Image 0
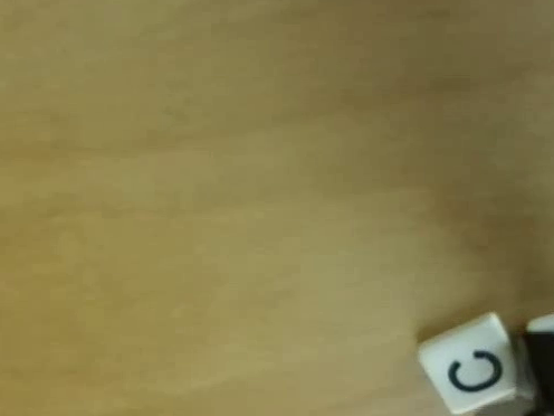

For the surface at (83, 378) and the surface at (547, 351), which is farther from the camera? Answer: The surface at (83, 378)
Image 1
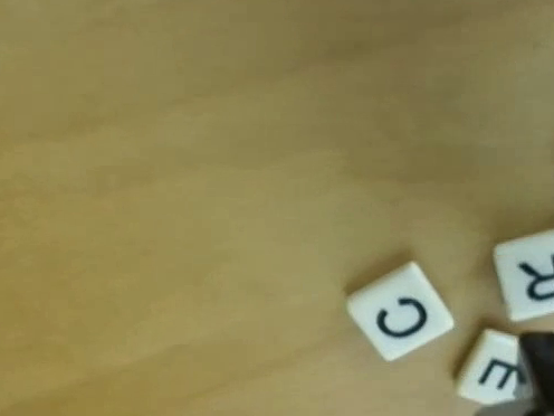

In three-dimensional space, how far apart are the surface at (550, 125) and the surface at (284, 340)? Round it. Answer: Approx. 8 cm
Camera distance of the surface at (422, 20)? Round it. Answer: Approx. 16 cm
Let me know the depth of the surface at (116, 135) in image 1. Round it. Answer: Approx. 17 cm
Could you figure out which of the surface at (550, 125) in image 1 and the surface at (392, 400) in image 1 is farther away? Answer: The surface at (392, 400) in image 1
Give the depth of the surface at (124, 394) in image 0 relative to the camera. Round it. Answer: Approx. 18 cm
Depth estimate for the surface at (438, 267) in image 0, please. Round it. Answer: Approx. 16 cm
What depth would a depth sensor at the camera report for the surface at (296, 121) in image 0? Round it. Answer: Approx. 15 cm
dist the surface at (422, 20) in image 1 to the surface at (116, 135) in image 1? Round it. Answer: Approx. 6 cm
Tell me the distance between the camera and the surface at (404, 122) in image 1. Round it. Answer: Approx. 17 cm
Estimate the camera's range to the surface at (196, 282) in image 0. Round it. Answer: Approx. 17 cm
